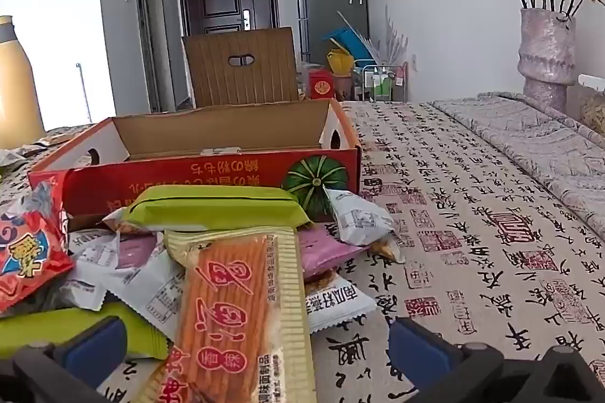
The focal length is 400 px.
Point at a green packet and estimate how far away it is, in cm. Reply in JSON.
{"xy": [169, 207], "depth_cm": 28.5}
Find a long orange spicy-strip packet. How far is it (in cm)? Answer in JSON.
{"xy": [229, 295], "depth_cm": 23.5}
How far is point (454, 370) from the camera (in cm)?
7.2
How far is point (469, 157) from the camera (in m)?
0.497
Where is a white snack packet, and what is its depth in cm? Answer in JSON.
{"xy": [361, 222], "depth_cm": 29.1}
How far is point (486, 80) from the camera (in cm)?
112.7
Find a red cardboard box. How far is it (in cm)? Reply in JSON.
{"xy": [217, 133], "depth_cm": 55.8}
